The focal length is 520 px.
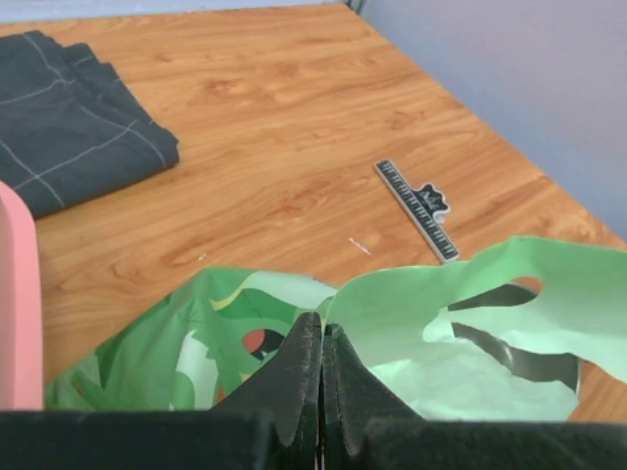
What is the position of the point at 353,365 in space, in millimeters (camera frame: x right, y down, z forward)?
(8, 27, 105)

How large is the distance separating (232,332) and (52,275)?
0.167 m

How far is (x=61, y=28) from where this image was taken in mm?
581

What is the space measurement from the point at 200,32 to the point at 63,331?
1.493ft

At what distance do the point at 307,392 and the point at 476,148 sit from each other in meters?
0.683

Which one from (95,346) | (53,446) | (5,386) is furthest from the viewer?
(95,346)

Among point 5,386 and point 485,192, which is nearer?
point 5,386

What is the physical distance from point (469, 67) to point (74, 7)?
562 millimetres

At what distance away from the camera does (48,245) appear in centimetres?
39.3

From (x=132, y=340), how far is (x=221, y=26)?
0.524 metres

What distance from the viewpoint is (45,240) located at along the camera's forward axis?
1.298 feet

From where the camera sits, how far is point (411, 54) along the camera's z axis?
34.93 inches

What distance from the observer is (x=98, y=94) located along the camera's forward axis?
503mm

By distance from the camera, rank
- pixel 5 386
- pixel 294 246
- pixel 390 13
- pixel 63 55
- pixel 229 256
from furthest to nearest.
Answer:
1. pixel 390 13
2. pixel 63 55
3. pixel 294 246
4. pixel 229 256
5. pixel 5 386

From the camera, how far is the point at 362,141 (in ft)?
2.069

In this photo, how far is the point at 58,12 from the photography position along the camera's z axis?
1.967 ft

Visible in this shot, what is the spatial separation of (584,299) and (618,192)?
59.1cm

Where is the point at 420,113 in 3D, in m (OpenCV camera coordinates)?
(0.150, -0.168, 0.727)

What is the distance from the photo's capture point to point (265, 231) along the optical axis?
0.478m

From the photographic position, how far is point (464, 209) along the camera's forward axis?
23.93 inches

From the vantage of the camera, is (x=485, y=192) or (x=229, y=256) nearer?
(x=229, y=256)

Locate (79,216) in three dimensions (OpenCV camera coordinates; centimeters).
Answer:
(-19.0, -1.5, 42.1)

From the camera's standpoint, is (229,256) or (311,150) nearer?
(229,256)
